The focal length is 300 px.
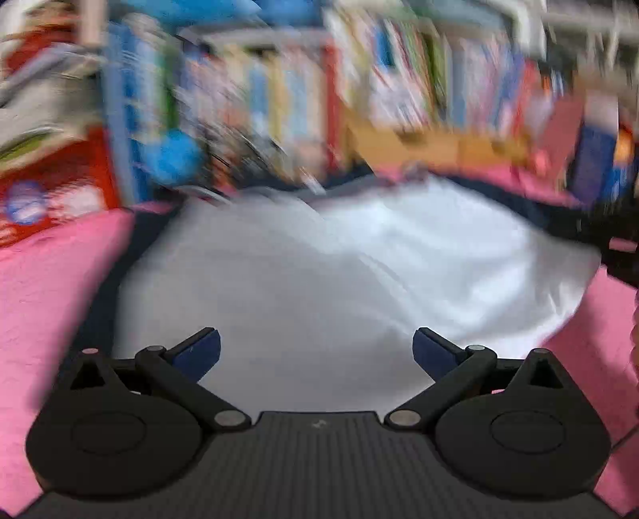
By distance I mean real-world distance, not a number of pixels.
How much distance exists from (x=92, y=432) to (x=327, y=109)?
1.600 ft

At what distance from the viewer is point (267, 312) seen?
0.672ft

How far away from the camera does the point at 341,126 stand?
0.440 m

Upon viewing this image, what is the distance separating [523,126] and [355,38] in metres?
0.460

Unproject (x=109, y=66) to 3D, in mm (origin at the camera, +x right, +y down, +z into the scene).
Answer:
(-285, -263, 265)

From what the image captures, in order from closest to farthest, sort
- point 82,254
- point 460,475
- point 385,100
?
point 460,475
point 82,254
point 385,100

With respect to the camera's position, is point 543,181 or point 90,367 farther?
point 543,181

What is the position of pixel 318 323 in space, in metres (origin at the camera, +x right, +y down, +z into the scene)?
(-0.001, 0.043, 0.196)

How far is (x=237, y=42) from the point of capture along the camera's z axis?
0.337m

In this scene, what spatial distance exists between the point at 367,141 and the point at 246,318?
0.366 meters

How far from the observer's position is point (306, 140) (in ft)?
1.510

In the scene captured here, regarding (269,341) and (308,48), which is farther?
(308,48)

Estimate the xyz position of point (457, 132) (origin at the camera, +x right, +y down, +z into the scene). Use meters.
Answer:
(0.269, -0.246, 0.498)

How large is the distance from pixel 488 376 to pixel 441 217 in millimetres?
244

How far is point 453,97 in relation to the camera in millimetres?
492

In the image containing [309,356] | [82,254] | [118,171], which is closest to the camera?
[309,356]

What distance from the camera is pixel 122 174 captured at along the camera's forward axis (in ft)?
1.142

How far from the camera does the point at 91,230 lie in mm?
328

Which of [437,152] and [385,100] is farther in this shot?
[437,152]

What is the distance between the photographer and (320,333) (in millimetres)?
188

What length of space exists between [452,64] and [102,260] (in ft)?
2.188

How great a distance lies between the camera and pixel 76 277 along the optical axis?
0.246 m

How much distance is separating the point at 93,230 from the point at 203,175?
0.183m
